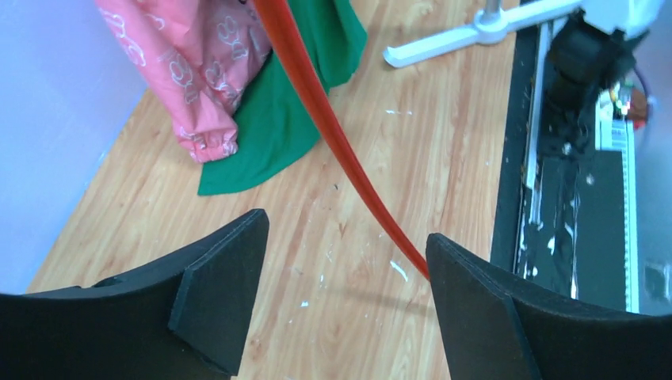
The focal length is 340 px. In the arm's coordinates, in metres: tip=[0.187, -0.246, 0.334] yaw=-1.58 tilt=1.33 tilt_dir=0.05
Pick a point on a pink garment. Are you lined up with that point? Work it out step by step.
Pink garment: pixel (194, 41)
Where the gripper would land if it went straight down: (399, 318)
Gap right in the image ≈ -0.248 m
Gap up in the image ≈ 0.342 m
Image right, in the arm's axes = (cos(yaw), sin(yaw)) = (cos(-1.58), sin(-1.58)) = (-0.009, -1.000)
Image up, in the arm's axes = (-sin(yaw), cos(yaw)) = (1.000, -0.009)
Move = gap right × image right + gap up × image up = -0.248 × (-0.009, -1.000) + 0.342 × (1.000, -0.009) = (0.344, 0.245) m
New position = tip + move = (0.187, -0.246) + (0.344, 0.245) = (0.531, -0.001) m
Distance to move = √(0.344² + 0.245²) = 0.422 m
Lined up (within 0.02 m)? 0.422 ≥ 0.02, so no
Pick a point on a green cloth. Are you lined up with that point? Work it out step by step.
Green cloth: pixel (278, 134)
Where the gripper would land if it went straight down: (399, 318)
Gap right in the image ≈ -0.176 m
Gap up in the image ≈ 0.276 m
Image right, in the arm's axes = (cos(yaw), sin(yaw)) = (cos(-1.58), sin(-1.58)) = (-0.009, -1.000)
Image up, in the arm's axes = (-sin(yaw), cos(yaw)) = (1.000, -0.009)
Move = gap right × image right + gap up × image up = -0.176 × (-0.009, -1.000) + 0.276 × (1.000, -0.009) = (0.278, 0.174) m
New position = tip + move = (0.187, -0.246) + (0.278, 0.174) = (0.465, -0.072) m
Distance to move = √(0.278² + 0.174²) = 0.328 m
Lined up (within 0.02 m)? 0.328 ≥ 0.02, so no
